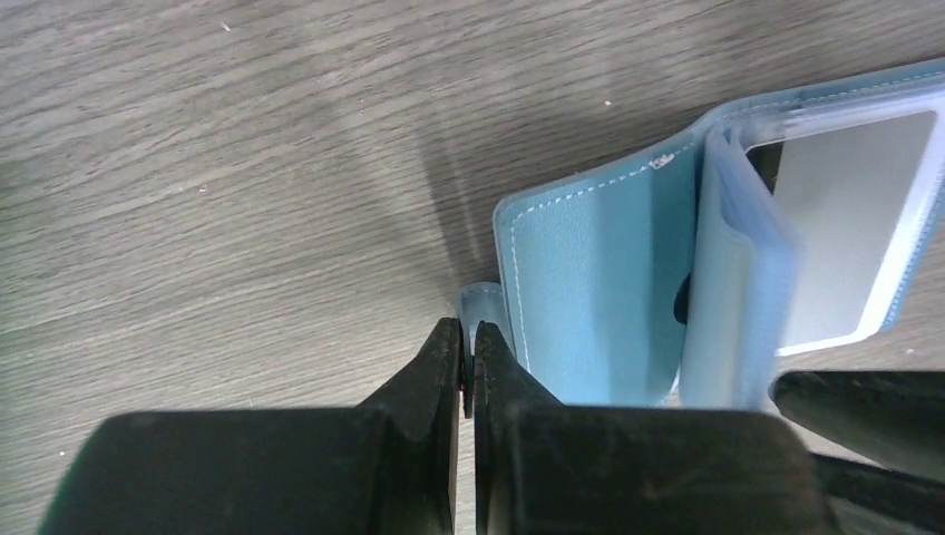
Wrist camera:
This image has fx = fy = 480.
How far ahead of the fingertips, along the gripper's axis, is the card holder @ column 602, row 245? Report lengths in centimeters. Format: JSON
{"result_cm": 0.9}

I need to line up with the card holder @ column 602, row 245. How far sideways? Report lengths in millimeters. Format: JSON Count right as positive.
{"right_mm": 39}

